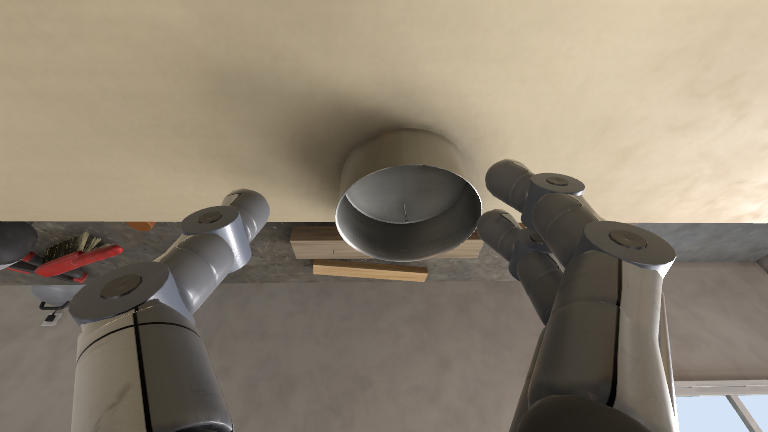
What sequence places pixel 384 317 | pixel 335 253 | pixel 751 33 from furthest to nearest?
pixel 384 317
pixel 335 253
pixel 751 33

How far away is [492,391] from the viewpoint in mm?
1702

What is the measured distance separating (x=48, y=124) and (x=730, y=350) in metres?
3.059

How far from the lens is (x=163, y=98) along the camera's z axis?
0.604 ft

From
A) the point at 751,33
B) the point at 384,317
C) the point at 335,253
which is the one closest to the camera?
the point at 751,33

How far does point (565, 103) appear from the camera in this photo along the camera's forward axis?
19.2 cm

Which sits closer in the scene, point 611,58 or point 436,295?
point 611,58

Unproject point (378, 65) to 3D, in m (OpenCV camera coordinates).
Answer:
(-0.003, -0.087, 0.172)

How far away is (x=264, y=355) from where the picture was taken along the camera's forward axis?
1.813 meters

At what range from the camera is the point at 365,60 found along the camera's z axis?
0.170 m

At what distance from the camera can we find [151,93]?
0.182m

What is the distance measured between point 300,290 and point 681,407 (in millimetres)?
2344

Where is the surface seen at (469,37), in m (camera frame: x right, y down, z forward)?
(0.046, -0.097, 0.162)

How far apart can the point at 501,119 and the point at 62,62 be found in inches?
10.30

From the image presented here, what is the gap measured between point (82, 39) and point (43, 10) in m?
0.016

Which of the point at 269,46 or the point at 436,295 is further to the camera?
the point at 436,295

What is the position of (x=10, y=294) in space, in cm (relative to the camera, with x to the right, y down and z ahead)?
(-256.6, 53.9, 205.1)

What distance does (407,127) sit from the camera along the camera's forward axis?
0.202m

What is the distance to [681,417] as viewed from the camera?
1.624 m

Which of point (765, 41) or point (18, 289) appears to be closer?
point (765, 41)

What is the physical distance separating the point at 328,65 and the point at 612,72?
16.8 cm

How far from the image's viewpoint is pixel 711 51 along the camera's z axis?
0.170m

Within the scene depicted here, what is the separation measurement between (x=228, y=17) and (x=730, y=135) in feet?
1.096
